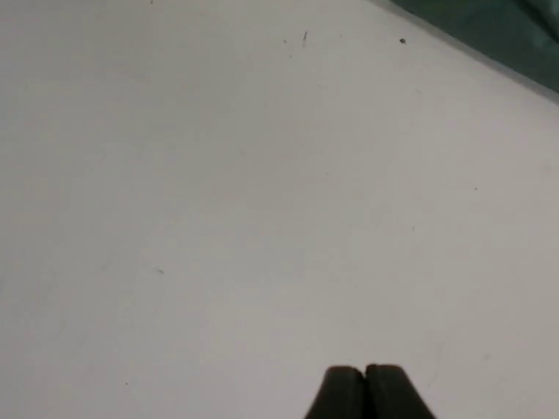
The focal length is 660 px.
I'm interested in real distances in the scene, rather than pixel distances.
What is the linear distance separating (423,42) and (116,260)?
0.231 metres

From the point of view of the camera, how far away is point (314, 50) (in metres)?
0.444

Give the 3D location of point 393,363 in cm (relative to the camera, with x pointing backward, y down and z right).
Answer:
(-29.8, 7.1, 5.2)

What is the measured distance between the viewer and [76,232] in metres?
0.392

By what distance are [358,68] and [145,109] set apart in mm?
142

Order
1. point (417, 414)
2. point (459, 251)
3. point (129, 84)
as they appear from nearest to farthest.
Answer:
point (417, 414) < point (459, 251) < point (129, 84)

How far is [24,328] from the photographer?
1.190 feet

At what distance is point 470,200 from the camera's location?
0.342 metres

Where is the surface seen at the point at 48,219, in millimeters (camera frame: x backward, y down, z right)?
(-402, 6, -133)

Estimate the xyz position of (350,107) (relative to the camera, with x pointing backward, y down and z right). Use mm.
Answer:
(-406, -62, 43)

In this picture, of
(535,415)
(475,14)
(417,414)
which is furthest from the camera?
(475,14)

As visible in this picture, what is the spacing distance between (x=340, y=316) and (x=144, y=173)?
16.5cm

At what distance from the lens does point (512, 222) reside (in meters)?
0.327

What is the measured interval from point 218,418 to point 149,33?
300 millimetres

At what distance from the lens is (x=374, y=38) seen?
437 mm

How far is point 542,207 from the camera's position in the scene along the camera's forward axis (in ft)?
1.078

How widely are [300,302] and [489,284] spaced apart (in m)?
0.093

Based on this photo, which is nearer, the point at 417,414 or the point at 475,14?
the point at 417,414

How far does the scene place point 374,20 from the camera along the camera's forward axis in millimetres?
447

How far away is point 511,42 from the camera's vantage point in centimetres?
37.0

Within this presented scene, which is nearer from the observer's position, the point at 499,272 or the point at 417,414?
the point at 417,414

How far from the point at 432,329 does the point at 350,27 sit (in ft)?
0.761
